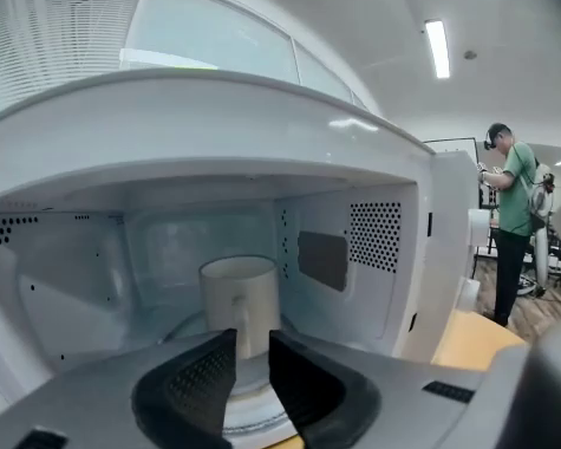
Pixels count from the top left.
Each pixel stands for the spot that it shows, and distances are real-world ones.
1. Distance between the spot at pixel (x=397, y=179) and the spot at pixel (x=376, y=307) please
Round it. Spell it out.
Five inches
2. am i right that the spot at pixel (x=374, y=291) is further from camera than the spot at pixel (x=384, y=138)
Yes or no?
Yes
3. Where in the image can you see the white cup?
(x=241, y=300)
